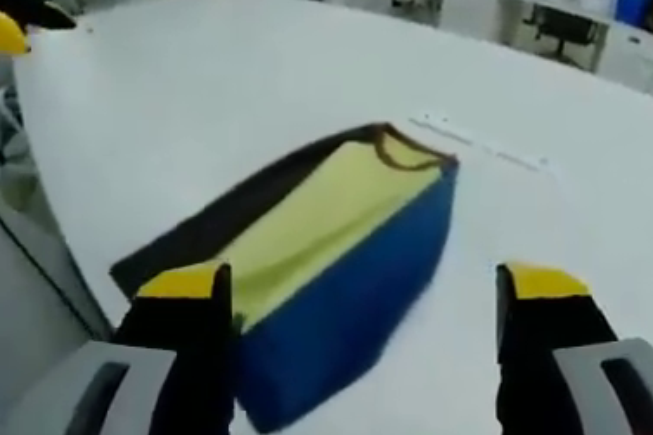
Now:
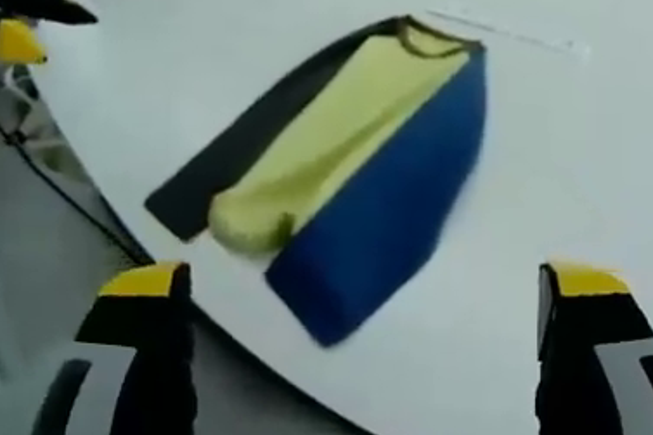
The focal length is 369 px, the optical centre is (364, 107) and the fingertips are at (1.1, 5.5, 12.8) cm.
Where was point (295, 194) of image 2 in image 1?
[251, 293]
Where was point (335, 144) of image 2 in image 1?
[295, 250]
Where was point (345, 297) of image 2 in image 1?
[288, 391]
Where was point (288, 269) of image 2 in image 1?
[235, 363]
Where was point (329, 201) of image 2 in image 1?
[282, 306]
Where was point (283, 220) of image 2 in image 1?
[235, 318]
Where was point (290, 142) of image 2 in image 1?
[252, 242]
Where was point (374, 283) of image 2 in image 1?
[318, 382]
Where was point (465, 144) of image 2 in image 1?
[422, 262]
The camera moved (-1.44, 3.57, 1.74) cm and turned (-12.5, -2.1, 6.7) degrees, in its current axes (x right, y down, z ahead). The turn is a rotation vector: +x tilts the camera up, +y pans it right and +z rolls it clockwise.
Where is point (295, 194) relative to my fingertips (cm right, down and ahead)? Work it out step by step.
In image 1: (251, 293)
Lens distortion: too large to triangulate
Depth ≈ 32.2 cm
Right of the camera ≈ -6.2 cm
Down from the camera ≈ 7.9 cm
Offset = (right, down, depth) - fingertips = (-6.2, 7.9, 32.2) - (1.1, 5.5, 12.8) = (-7.3, 2.4, 19.4) cm
Between the fingers? no
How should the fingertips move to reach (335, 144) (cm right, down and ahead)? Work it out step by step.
In image 1: (295, 250)
Lens distortion: too large to triangulate
Depth ≈ 36.9 cm
Right of the camera = (x - centre x) · depth / focal length = (335 - 364) · 36.9 / 369 = -2.9 cm
Down from the camera = (y - centre y) · depth / focal length = (144 - 107) · 36.9 / 369 = 3.7 cm
Offset = (right, down, depth) - fingertips = (-2.9, 3.7, 36.9) - (1.1, 5.5, 12.8) = (-4.0, -1.8, 24.1) cm
Between the fingers? no
